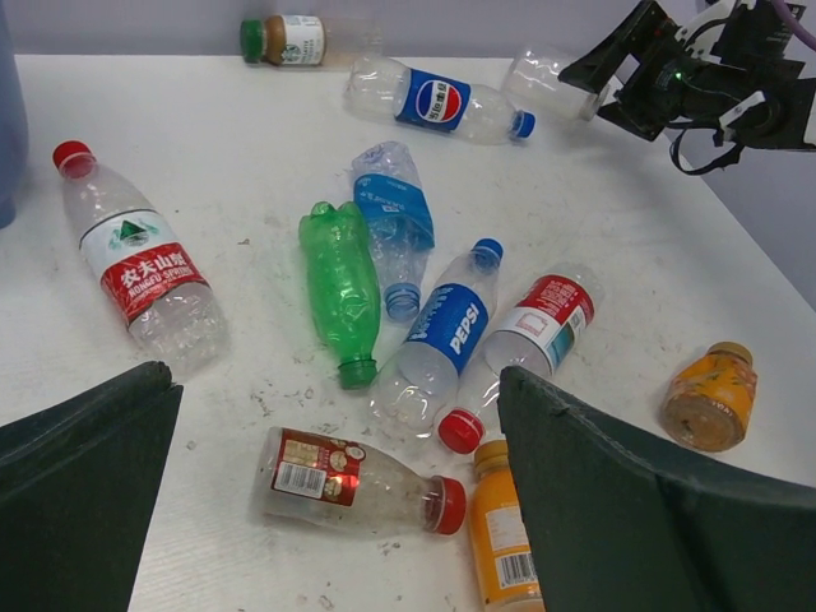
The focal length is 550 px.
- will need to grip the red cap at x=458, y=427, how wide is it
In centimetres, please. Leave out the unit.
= 3.2
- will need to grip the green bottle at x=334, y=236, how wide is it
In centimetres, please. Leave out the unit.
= 5.7
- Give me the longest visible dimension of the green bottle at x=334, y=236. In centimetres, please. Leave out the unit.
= 15.9
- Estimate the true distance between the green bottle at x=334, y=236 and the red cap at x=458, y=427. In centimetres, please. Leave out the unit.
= 18.5
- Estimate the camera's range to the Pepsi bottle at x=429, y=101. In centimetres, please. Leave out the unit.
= 63.0
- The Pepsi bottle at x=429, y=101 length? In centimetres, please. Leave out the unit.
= 23.5
